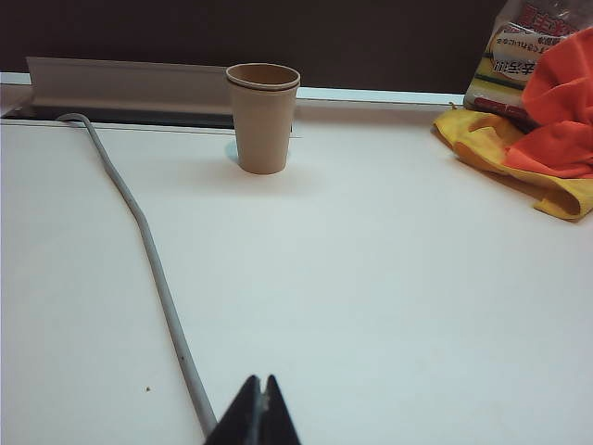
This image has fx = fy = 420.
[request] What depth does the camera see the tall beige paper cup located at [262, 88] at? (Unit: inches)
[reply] 16
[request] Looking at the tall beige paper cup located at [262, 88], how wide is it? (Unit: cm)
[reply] 6
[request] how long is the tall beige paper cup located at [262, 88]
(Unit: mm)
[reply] 116
